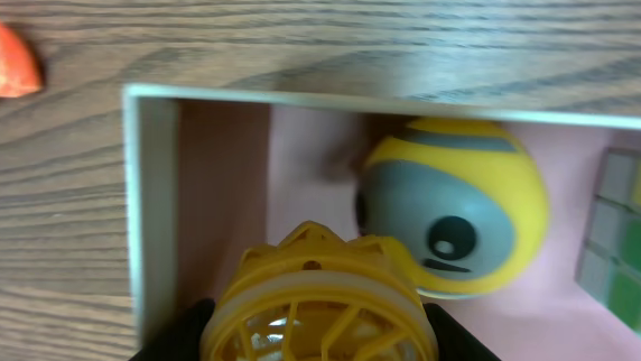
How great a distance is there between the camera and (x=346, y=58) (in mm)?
145

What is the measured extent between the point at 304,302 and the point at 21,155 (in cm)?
17.8

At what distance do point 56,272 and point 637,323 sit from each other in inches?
9.64

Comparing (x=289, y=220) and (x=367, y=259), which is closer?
(x=367, y=259)

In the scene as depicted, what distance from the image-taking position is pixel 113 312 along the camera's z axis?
0.18 meters

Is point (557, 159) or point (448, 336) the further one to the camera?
point (557, 159)

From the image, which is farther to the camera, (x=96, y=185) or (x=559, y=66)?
(x=96, y=185)

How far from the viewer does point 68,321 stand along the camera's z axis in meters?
0.19

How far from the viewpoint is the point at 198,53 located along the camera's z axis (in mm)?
153

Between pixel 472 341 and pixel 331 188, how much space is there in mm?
92

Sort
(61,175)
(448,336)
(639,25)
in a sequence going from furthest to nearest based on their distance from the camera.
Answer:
1. (61,175)
2. (639,25)
3. (448,336)

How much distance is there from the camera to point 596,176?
138 mm

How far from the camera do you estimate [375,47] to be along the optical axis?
142mm

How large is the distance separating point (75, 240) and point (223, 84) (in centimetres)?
11.0

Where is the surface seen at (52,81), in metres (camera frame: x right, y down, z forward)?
(-0.122, -0.045, 0.165)

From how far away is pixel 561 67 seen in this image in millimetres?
134

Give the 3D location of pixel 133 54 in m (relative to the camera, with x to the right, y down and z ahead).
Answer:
(-0.080, -0.054, 0.157)

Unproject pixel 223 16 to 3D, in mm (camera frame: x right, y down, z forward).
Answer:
(-39, -67, 149)

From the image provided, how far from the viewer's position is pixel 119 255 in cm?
17.7

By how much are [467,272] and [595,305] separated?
0.08 metres

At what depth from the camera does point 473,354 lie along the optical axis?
65 millimetres

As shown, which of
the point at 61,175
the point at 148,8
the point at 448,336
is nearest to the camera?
the point at 448,336

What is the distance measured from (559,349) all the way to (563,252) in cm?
4.4
